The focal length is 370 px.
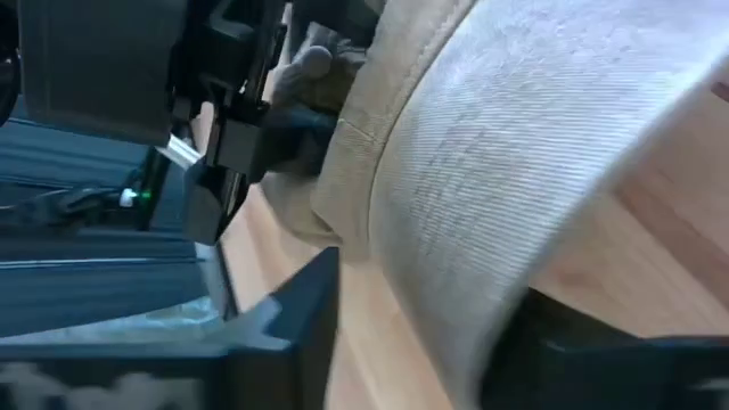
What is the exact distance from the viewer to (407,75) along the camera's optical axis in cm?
11.0

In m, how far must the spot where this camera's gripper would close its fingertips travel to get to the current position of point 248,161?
0.080

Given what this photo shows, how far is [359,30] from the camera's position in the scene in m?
0.138

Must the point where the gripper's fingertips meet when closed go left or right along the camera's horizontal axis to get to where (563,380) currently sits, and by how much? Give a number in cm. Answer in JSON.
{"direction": "right", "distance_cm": 1.9}

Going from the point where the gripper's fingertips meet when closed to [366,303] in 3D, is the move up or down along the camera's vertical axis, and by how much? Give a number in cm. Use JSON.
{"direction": "down", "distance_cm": 4.5}

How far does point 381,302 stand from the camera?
231mm

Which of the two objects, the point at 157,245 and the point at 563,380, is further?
the point at 157,245

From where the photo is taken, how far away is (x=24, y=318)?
1.708m

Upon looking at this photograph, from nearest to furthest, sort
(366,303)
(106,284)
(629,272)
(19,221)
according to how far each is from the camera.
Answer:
(629,272) → (366,303) → (19,221) → (106,284)

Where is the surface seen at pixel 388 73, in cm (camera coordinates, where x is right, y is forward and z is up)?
(0.8, 11.5, 4.1)

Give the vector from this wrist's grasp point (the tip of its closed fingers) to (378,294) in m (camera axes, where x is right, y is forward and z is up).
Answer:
(-0.001, 0.124, -0.037)

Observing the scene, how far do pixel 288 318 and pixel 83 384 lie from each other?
0.033 metres

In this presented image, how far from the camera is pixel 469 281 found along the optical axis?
0.084 metres

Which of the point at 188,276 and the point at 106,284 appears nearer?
the point at 106,284

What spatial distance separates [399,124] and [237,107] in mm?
71

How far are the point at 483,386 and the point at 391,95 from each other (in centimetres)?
8.3

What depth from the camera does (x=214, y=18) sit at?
12.8 cm

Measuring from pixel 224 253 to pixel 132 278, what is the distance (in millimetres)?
2264

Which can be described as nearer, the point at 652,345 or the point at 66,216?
the point at 652,345

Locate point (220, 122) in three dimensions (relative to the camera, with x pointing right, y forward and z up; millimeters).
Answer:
(-56, 145, 33)

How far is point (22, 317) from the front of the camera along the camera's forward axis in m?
1.706

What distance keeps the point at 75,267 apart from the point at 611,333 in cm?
264.3

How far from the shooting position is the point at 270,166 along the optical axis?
0.529 ft

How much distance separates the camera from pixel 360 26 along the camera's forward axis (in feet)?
0.450

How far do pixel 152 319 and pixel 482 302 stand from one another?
8.085 ft

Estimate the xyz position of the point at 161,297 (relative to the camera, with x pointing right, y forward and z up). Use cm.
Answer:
(-124.6, 226.8, -56.8)

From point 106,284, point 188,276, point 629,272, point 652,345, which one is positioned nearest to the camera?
point 652,345
